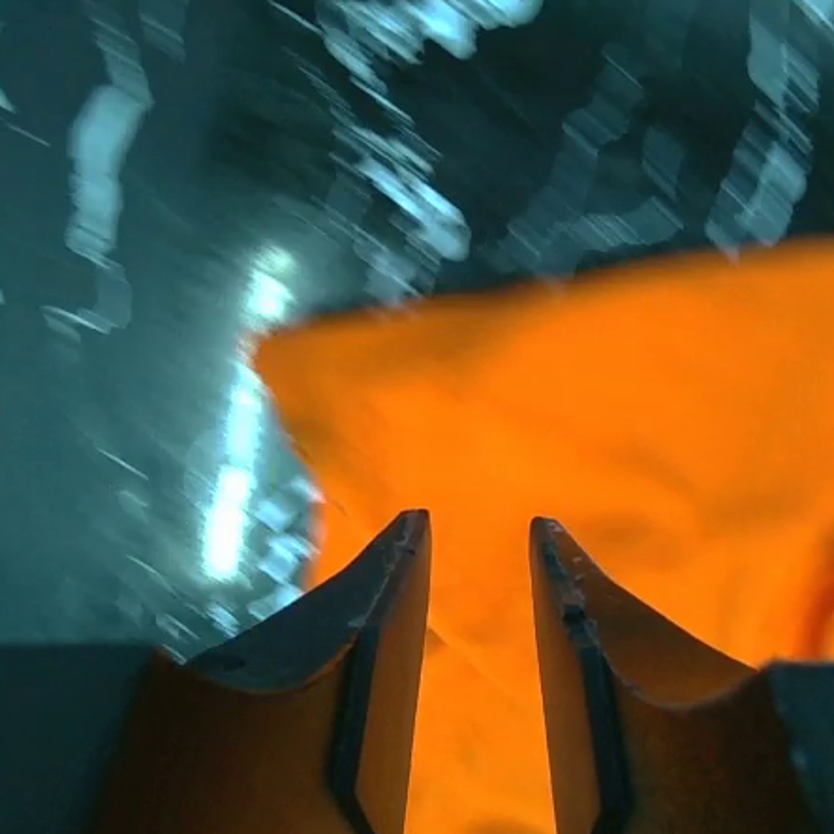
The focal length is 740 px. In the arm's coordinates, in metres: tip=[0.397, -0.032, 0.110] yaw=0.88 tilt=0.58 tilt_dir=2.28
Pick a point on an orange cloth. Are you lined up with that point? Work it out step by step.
Orange cloth: pixel (814, 444)
Where the gripper would land: (452, 422)
Offset right in the picture ≈ 0.124 m
Offset up in the picture ≈ -0.010 m
Picture right, in the arm's axes = (cos(yaw), sin(yaw)) = (cos(0.88), sin(0.88)) = (0.637, 0.771)
Picture up, in the arm's axes = (-sin(yaw), cos(yaw)) = (-0.771, 0.637)
Move = offset right · picture right + offset up · picture up = 0.124 · (0.637, 0.771) + (-0.010) · (-0.771, 0.637) = (0.087, 0.089) m
Target = tip + move = (0.397, -0.032) + (0.087, 0.089) = (0.484, 0.057) m
Distance to move = √(0.087² + 0.089²) = 0.124 m
Lined up (within 0.02 m)? 0.124 ≥ 0.02, so no
